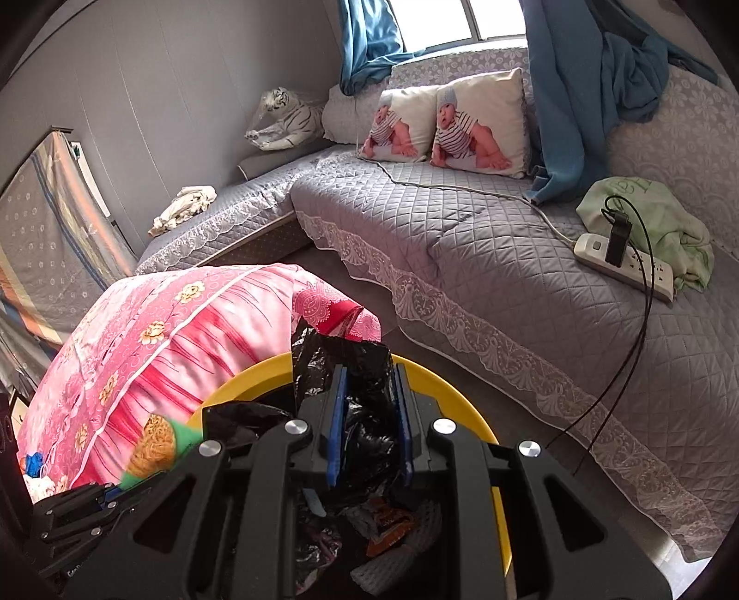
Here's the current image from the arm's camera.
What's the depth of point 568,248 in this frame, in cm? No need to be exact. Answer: Estimated at 40 centimeters.
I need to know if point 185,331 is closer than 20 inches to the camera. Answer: Yes.
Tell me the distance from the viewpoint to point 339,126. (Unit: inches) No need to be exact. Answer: Somewhere near 67 inches.
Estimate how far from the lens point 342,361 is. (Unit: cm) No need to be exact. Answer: It's 11 centimeters away.
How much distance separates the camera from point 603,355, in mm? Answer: Estimated at 289 millimeters.
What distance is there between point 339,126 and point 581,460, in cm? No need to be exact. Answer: It comes to 211 centimeters.
